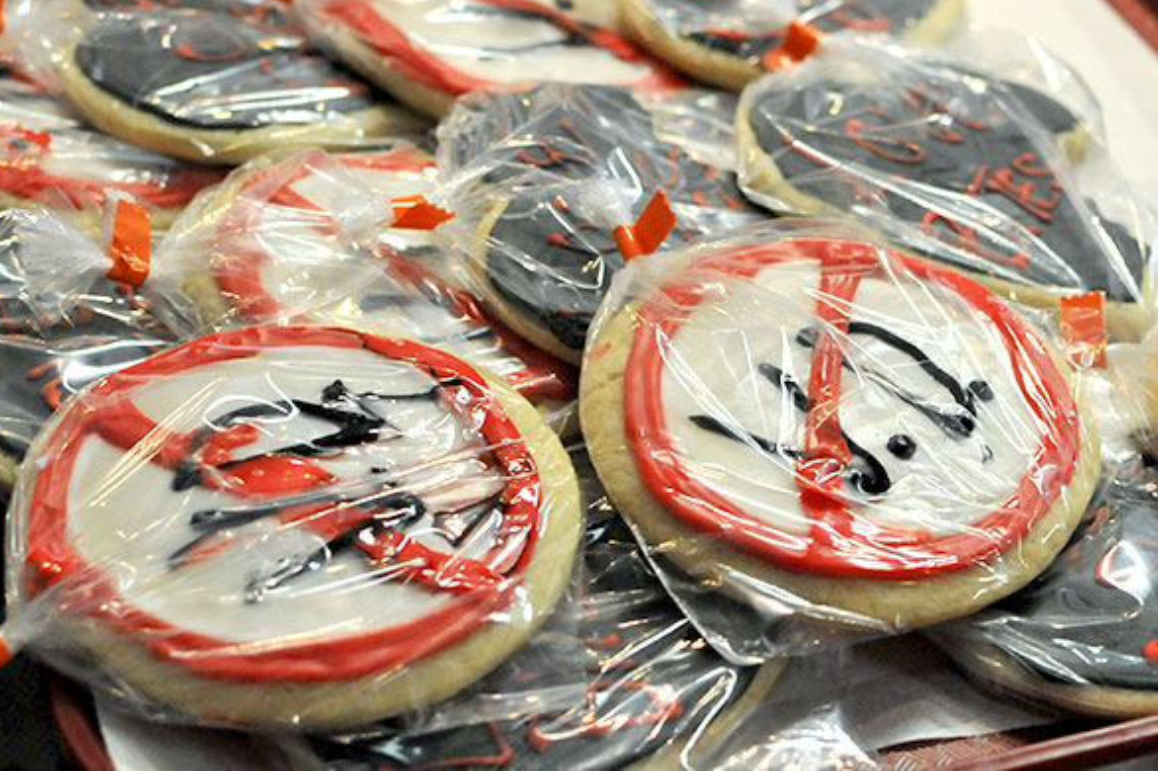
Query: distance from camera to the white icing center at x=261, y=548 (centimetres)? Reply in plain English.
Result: From the lens, the white icing center at x=261, y=548 is about 33.1 centimeters away.
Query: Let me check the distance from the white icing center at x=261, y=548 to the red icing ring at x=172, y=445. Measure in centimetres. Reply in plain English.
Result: Measured point to point, the white icing center at x=261, y=548 and the red icing ring at x=172, y=445 are 2.5 centimeters apart.
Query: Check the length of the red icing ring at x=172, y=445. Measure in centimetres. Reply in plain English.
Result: Tip to tip, the red icing ring at x=172, y=445 measures about 8.1 centimeters.
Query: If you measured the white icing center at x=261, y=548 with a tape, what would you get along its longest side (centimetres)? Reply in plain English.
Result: At full length, the white icing center at x=261, y=548 measures close to 7.1 centimeters.
